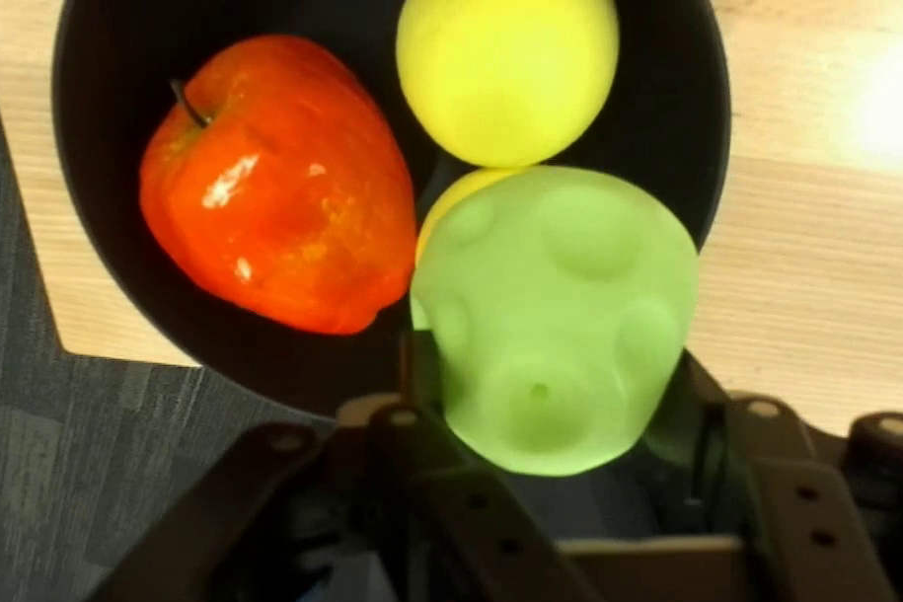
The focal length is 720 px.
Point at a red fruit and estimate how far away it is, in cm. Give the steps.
Position in the image: (278, 186)
Edges: (184, 89), (395, 300)
Size in the image = sqrt((395 - 184)**2 + (300 - 89)**2) = 298 px
True size ~ 8.1 cm
Depth = focal length * true size / size in the image = 720 * 8.1 / 298 = 19.6 cm
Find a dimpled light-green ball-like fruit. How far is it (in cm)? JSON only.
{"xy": [555, 279], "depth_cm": 13.7}
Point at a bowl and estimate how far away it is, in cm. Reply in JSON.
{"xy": [134, 42], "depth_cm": 18.9}
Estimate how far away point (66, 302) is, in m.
0.29
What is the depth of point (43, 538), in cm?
152.0
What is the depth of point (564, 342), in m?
0.14
